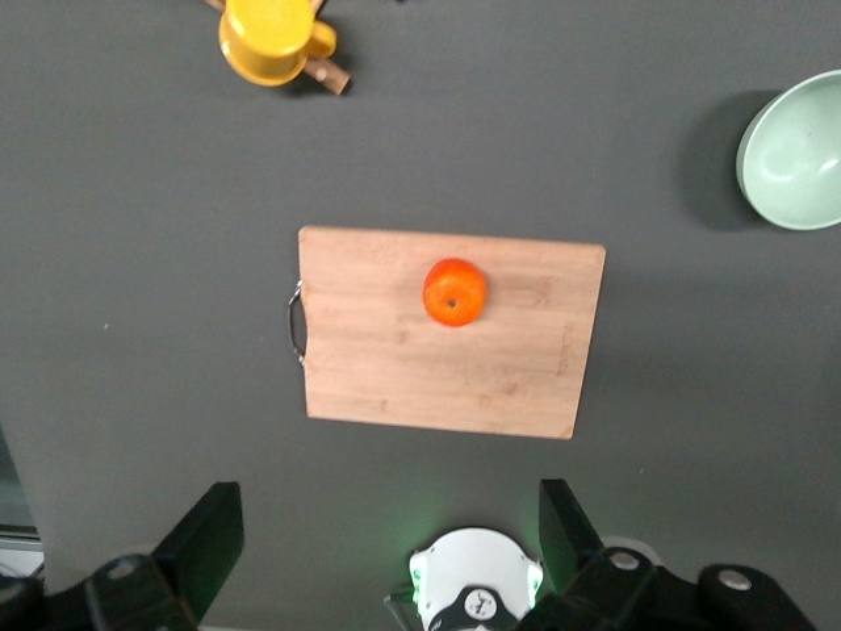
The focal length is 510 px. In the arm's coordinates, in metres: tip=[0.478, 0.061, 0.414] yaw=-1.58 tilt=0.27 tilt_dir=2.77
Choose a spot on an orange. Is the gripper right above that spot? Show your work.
Orange: pixel (454, 285)
Going straight down, the gripper lands at: (451, 250)
Gap right in the picture ≈ 0.005 m
Gap up in the picture ≈ -0.024 m
Picture right, in the arm's axes = (cos(yaw), sin(yaw)) = (cos(-1.58), sin(-1.58)) = (-0.009, -1.000)
Picture up, in the arm's axes = (-sin(yaw), cos(yaw)) = (1.000, -0.009)
Move = gap right × picture right + gap up × picture up = 0.005 × (-0.009, -1.000) + (-0.024) × (1.000, -0.009) = (-0.024, -0.005) m
Target = tip + move = (0.478, 0.061) + (-0.024, -0.005) = (0.454, 0.056) m
Length of the move = √((-0.024)² + (-0.005)²) = 0.025 m
Lined up (within 0.02 m)? 0.025 ≥ 0.02, so no
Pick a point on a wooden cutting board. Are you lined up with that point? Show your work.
Wooden cutting board: pixel (503, 373)
Going straight down, the gripper lands at: (451, 250)
Gap right in the picture ≈ 0.060 m
Gap up in the picture ≈ -0.147 m
Picture right, in the arm's axes = (cos(yaw), sin(yaw)) = (cos(-1.58), sin(-1.58)) = (-0.009, -1.000)
Picture up, in the arm's axes = (-sin(yaw), cos(yaw)) = (1.000, -0.009)
Move = gap right × picture right + gap up × picture up = 0.060 × (-0.009, -1.000) + (-0.147) × (1.000, -0.009) = (-0.148, -0.059) m
Target = tip + move = (0.478, 0.061) + (-0.148, -0.059) = (0.330, 0.002) m
Length of the move = √((-0.148)² + (-0.059)²) = 0.159 m
Lined up (within 0.02 m)? 0.159 ≥ 0.02, so no
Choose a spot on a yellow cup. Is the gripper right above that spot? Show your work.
Yellow cup: pixel (267, 36)
Going straight down, the gripper lands at: (451, 250)
Gap right in the picture ≈ -0.141 m
Gap up in the picture ≈ 0.195 m
Picture right, in the arm's axes = (cos(yaw), sin(yaw)) = (cos(-1.58), sin(-1.58)) = (-0.009, -1.000)
Picture up, in the arm's axes = (-sin(yaw), cos(yaw)) = (1.000, -0.009)
Move = gap right × picture right + gap up × picture up = -0.141 × (-0.009, -1.000) + 0.195 × (1.000, -0.009) = (0.196, 0.139) m
Target = tip + move = (0.478, 0.061) + (0.196, 0.139) = (0.674, 0.200) m
Length of the move = √(0.196² + 0.139²) = 0.240 m
Lined up (within 0.02 m)? 0.240 ≥ 0.02, so no
